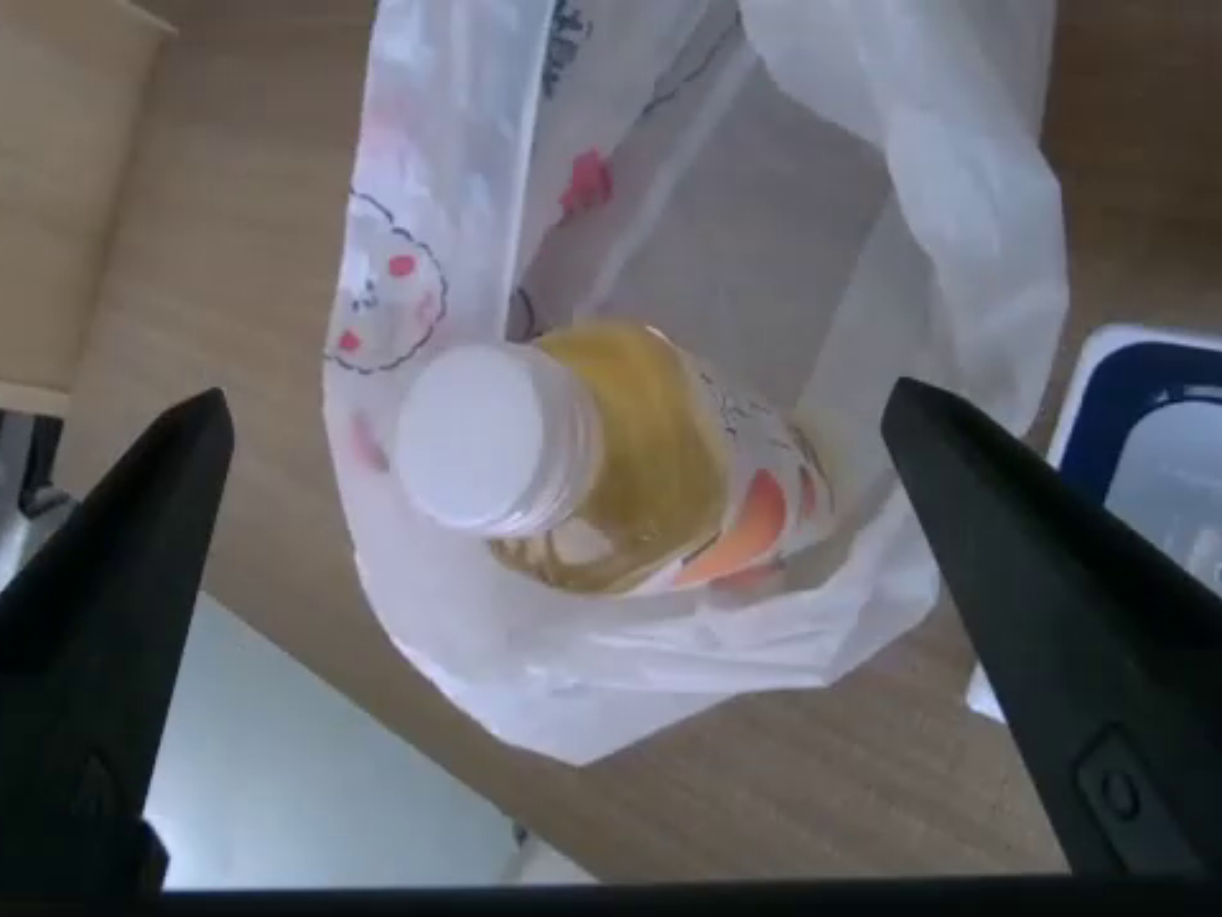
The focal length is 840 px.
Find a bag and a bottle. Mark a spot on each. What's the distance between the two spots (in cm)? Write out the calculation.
Bag: at (737, 174), depth ≈ 31.4 cm
Bottle: at (635, 482), depth ≈ 18.1 cm
Difference across the image ≈ 12.8 cm
Depth difference = 31.4 - 18.1 = 13.3 cm
Distance = √(difference across the image² + depth difference²) = √(12.8² + 13.3²) = 18.5 cm
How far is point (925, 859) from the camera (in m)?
0.251
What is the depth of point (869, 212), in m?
0.280
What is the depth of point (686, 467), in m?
0.189
